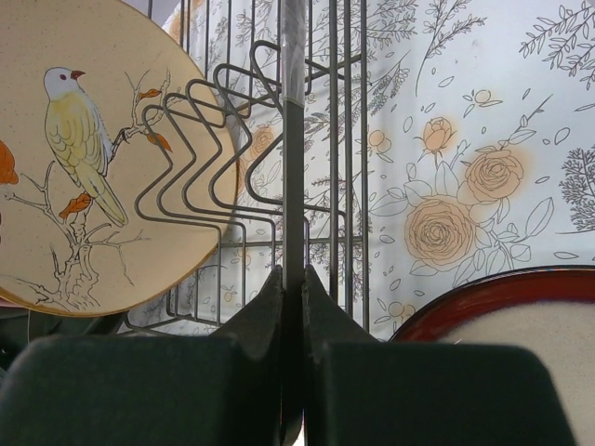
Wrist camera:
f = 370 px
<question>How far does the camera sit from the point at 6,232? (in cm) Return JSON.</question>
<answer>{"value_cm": 19.9}</answer>
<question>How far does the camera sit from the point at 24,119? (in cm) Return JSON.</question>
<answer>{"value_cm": 21.9}</answer>
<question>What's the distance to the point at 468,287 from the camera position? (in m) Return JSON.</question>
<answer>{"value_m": 0.170}</answer>
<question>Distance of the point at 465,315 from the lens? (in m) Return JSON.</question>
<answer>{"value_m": 0.177}</answer>
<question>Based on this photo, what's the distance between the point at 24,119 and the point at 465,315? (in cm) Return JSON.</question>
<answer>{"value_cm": 27.3}</answer>
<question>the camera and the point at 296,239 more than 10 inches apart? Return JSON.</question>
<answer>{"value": false}</answer>
